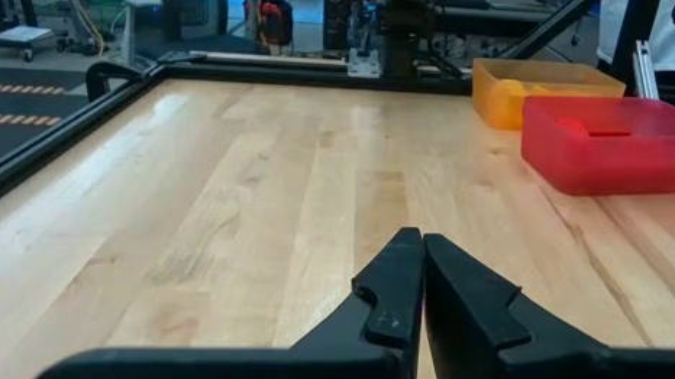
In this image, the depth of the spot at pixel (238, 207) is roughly 42.3 cm.
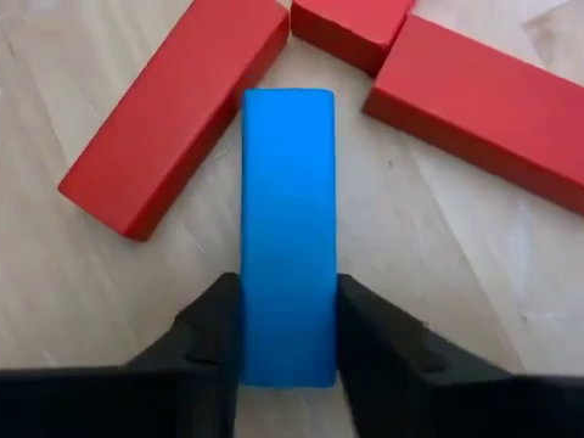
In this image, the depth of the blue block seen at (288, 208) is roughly 9.4 cm.
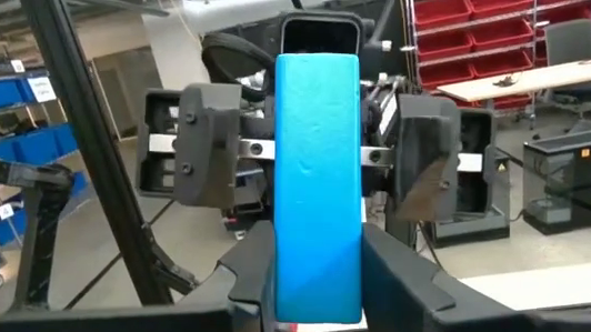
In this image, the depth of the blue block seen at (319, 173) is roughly 9.5 cm.
